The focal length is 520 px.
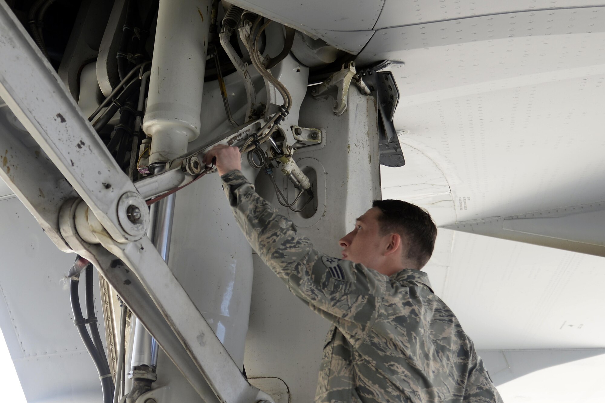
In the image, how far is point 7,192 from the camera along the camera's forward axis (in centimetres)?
293

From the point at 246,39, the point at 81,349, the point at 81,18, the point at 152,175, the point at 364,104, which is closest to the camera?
the point at 152,175

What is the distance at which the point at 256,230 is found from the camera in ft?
4.10

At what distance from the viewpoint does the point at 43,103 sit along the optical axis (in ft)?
3.33

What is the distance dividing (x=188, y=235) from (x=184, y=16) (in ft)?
2.30

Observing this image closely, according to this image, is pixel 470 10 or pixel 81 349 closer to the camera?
pixel 470 10

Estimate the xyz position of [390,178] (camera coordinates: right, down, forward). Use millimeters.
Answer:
(550, -142, 3273)

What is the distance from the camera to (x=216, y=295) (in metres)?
1.55

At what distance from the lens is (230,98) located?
5.97 ft

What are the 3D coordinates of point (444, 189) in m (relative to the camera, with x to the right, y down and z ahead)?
(0.88, -0.08, 3.25)

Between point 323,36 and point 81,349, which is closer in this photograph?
point 323,36

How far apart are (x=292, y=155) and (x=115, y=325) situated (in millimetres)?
992

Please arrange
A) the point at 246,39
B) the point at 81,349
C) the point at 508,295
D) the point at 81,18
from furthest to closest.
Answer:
the point at 508,295
the point at 81,349
the point at 81,18
the point at 246,39

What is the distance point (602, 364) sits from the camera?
384cm

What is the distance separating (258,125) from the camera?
1578 millimetres

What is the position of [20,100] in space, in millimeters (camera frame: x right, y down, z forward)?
(-528, -189, 978)

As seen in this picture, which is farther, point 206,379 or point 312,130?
point 312,130

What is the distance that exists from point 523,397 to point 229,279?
10.8 feet

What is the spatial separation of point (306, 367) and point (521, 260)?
2145 millimetres

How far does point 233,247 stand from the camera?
5.39 feet

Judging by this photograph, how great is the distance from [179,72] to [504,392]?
12.2 feet

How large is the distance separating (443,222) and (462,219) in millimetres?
126

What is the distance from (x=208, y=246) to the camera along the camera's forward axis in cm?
159
